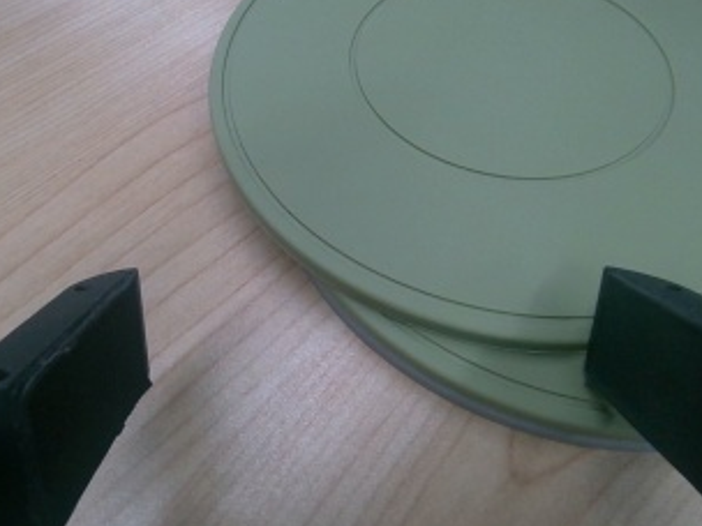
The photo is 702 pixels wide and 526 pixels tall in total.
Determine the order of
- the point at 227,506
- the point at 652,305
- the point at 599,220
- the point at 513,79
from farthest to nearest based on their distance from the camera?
the point at 513,79
the point at 599,220
the point at 227,506
the point at 652,305

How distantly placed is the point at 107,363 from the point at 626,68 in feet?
0.478

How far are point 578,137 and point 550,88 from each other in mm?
17

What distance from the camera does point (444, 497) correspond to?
0.099 meters

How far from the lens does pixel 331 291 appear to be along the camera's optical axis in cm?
11.4

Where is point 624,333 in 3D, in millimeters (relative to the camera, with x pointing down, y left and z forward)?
(11, -43, 82)

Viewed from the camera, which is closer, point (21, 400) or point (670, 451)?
point (21, 400)

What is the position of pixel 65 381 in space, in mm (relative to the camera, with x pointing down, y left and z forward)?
(16, 37, 63)

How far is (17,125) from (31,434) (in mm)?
125

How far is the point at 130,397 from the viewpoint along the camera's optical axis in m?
0.080

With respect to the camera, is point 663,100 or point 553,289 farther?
point 663,100

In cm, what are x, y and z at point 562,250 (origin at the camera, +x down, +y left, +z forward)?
(-0.3, -4.6, 11.4)

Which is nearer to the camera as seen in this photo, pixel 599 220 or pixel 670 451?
pixel 670 451

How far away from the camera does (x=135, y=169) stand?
5.37 inches

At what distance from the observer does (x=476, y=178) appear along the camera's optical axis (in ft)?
0.402

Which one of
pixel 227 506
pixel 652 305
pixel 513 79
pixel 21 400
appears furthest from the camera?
pixel 513 79

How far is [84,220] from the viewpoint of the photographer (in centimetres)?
12.8

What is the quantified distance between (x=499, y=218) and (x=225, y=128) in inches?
2.84

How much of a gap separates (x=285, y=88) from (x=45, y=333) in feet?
0.309

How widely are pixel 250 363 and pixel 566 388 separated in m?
0.065

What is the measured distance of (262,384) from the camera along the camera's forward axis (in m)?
0.109

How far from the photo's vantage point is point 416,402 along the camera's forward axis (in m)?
0.108

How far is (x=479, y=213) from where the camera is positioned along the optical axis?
118 millimetres
